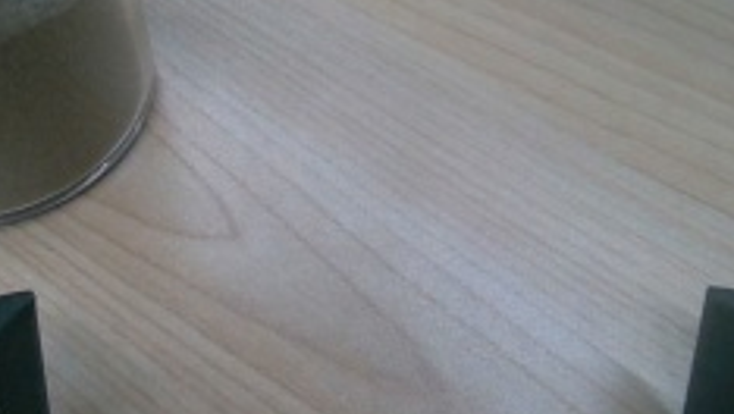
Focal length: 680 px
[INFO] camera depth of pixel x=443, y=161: 14.8 centimetres
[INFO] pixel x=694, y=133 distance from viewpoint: 15.7 centimetres
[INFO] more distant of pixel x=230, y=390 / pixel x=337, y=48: Pixel x=337, y=48
